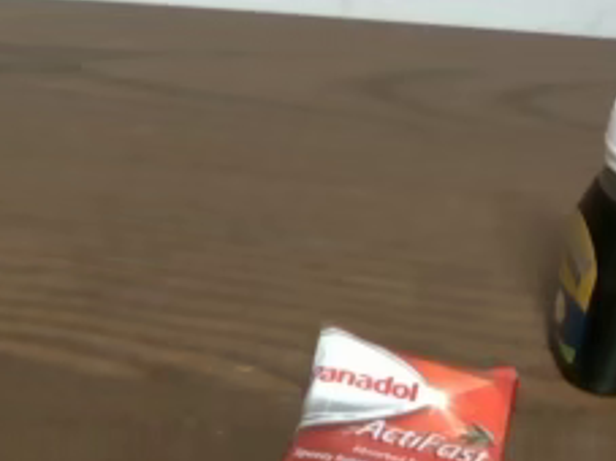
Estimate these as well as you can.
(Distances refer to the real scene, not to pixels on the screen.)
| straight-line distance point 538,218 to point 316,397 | 7 inches |
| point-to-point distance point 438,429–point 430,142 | 9 inches |
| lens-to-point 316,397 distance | 11 inches |
